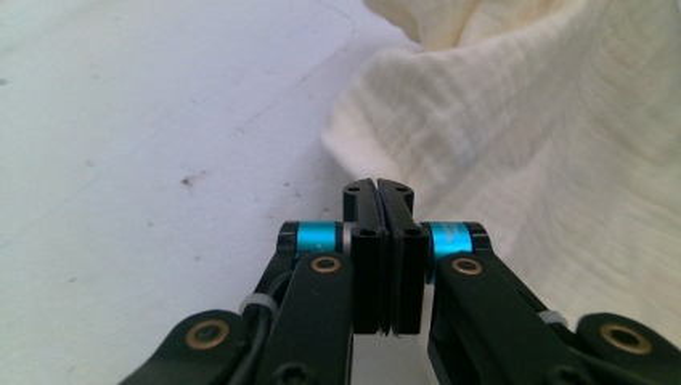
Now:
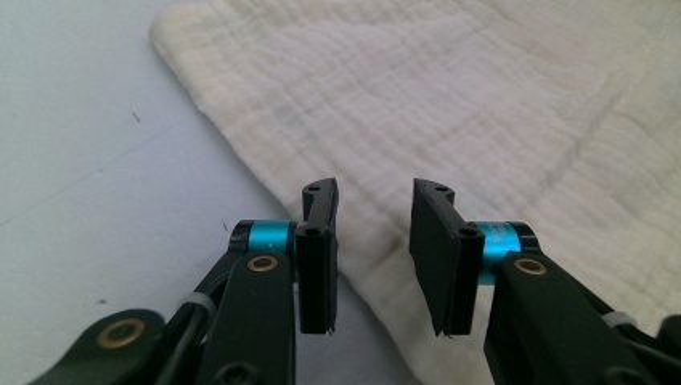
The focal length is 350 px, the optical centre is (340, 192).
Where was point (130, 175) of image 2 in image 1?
[87, 202]
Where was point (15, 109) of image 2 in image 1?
[6, 171]
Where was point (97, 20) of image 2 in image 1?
[58, 101]
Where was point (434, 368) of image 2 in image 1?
hidden
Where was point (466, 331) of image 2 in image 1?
on the gripper
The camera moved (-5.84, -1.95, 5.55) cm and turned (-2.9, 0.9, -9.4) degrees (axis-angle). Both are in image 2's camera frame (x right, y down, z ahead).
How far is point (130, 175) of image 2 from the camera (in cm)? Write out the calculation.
Match in image 1: (87, 202)
Lens distortion: small
Without the rotation = (87, 202) rotated by (2.9, -0.9, 9.4) degrees = (81, 142)
Shift in x = 81 - 130 = -49 px
Pixels from centre = 81 - 340 = -259 px
Depth = (focal length * move right - pixels from centre * move ahead) / shift = (350 * (-5.84) - (-259) * 5.55) / (-49) = (-2044 - (-1437.45)) / (-49) = -606.55 / (-49) = 12.4 cm
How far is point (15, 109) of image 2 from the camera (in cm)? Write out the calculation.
Match in image 1: (6, 171)
Lens distortion: small
Without the rotation = (6, 171) rotated by (2.9, -0.9, 9.4) degrees = (2, 97)
Shift in x = 2 - 15 = -13 px
Pixels from centre = 2 - 340 = -338 px
Depth = (focal length * move right - pixels from centre * move ahead) / shift = (350 * (-5.84) - (-338) * 5.55) / (-13) = (-2044 - (-1875.9)) / (-13) = -168.1 / (-13) = 12.9 cm
